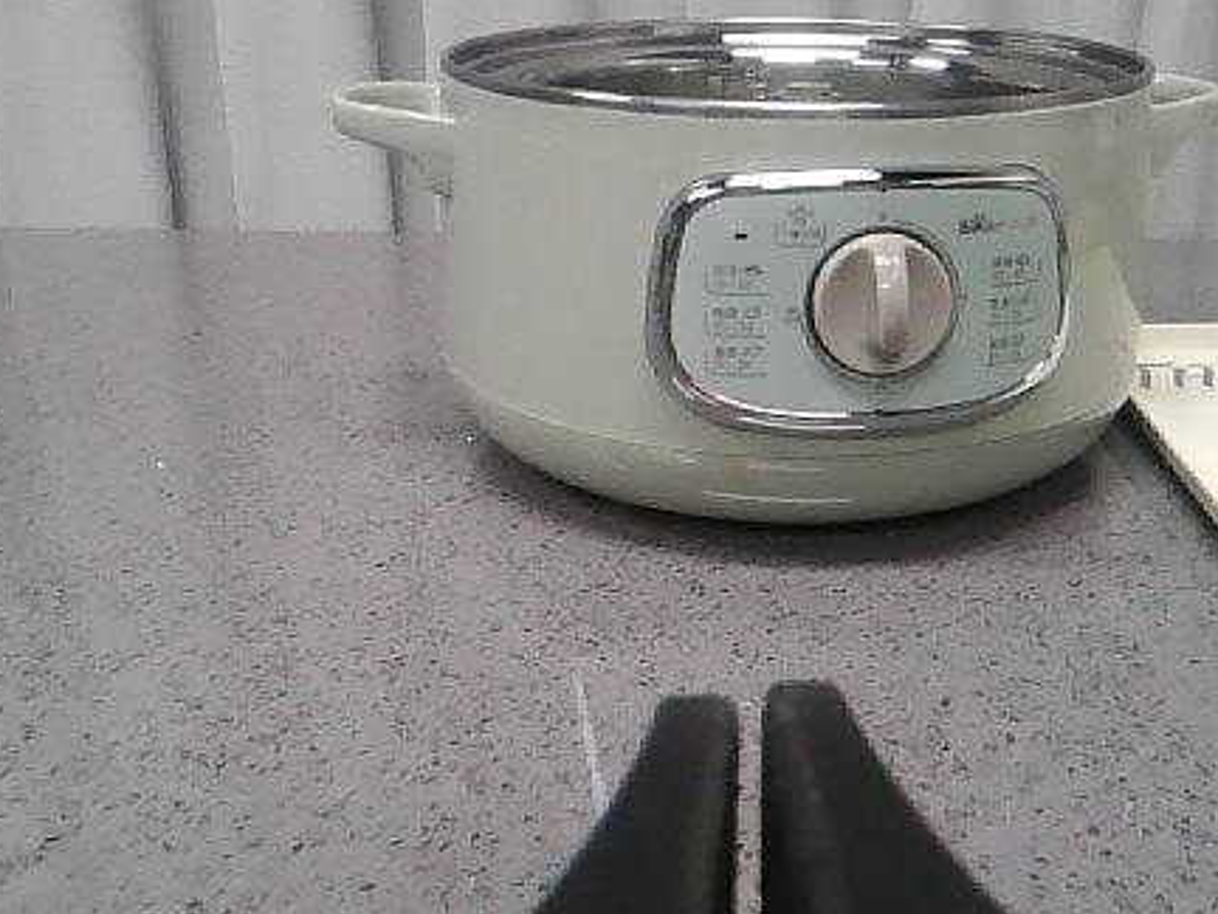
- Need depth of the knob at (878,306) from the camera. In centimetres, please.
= 37.4
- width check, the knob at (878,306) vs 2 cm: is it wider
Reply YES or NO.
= YES
